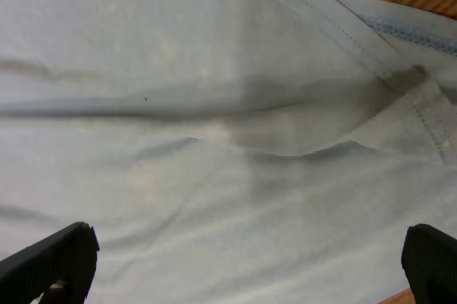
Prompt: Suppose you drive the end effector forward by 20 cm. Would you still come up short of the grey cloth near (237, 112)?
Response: no

